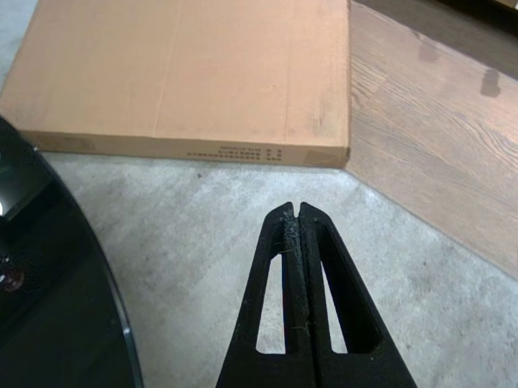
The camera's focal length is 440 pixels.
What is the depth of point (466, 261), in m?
0.809
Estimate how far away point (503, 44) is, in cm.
102.0
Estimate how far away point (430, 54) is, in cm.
101.7
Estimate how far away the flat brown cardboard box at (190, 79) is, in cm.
89.7
